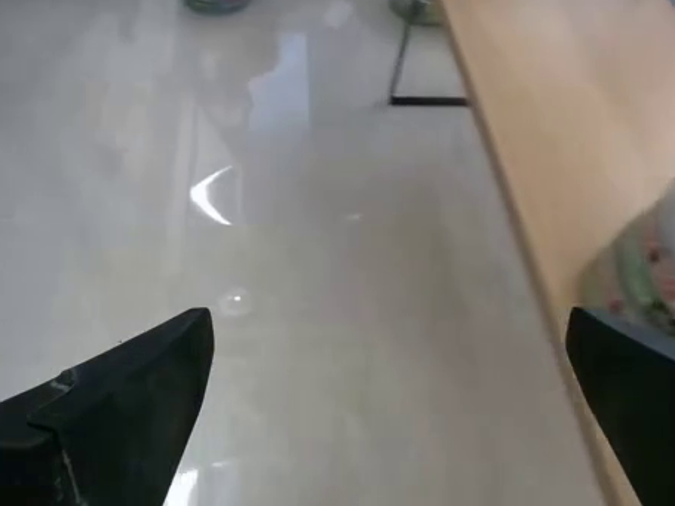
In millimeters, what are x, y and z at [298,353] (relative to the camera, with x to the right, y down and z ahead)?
(-27, 73, 354)

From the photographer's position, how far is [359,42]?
0.537 metres

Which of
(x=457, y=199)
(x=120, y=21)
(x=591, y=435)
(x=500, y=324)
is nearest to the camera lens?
(x=591, y=435)

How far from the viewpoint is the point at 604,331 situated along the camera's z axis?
0.092m

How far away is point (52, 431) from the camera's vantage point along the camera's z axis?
6.0 centimetres

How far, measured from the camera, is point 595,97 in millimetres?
306

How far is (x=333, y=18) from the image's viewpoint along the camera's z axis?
0.554 meters

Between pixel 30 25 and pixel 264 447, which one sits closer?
pixel 264 447

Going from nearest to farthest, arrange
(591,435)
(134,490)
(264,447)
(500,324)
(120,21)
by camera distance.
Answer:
1. (134,490)
2. (591,435)
3. (264,447)
4. (500,324)
5. (120,21)

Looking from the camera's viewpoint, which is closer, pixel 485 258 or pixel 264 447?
pixel 264 447

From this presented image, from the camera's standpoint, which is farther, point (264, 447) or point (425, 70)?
point (425, 70)

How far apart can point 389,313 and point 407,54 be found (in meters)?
0.313

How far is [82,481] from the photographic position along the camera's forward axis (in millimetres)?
65

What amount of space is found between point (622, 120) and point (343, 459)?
11.13 inches

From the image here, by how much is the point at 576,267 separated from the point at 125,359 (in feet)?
0.720

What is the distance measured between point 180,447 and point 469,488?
281 millimetres

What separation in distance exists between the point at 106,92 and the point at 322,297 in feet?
0.949

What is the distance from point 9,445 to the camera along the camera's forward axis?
0.055 meters

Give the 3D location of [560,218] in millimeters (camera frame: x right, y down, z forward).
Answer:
(119, -18, 252)

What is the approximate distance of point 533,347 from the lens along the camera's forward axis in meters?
0.373

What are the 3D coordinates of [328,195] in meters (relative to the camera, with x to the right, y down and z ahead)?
(-0.007, -0.051, 0.428)

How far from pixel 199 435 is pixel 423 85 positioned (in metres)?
0.398

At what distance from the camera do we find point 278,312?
0.368m
